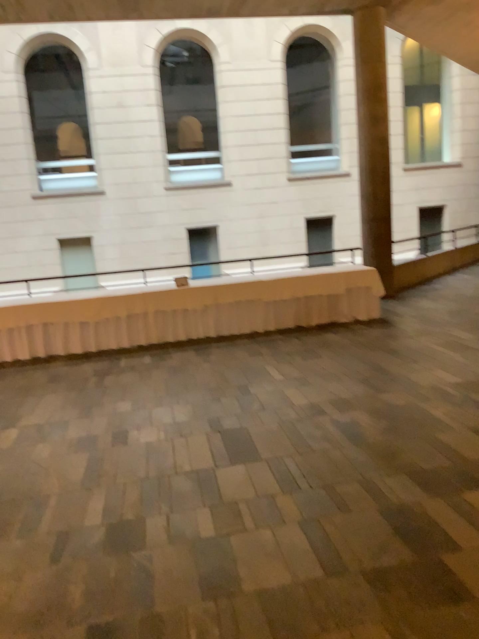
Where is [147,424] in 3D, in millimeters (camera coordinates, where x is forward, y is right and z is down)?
(4328, -744, 912)

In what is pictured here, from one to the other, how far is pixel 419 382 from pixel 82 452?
2.94m

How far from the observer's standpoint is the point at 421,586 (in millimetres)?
2191

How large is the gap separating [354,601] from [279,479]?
1113 millimetres

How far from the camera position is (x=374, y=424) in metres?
3.94

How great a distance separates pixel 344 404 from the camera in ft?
14.5

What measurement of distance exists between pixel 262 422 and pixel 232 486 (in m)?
1.05

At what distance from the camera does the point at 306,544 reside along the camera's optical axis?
2551 millimetres

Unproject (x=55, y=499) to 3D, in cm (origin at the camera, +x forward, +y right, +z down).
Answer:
(323, -112, 114)

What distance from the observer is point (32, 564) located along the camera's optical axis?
8.47 ft

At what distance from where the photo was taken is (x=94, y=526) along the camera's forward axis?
113 inches

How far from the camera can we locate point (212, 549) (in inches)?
101

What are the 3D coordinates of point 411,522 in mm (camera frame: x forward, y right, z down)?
(2666, 871, 1051)

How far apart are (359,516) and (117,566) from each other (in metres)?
1.23

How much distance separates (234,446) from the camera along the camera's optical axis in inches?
148

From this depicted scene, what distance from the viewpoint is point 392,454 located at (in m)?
3.43
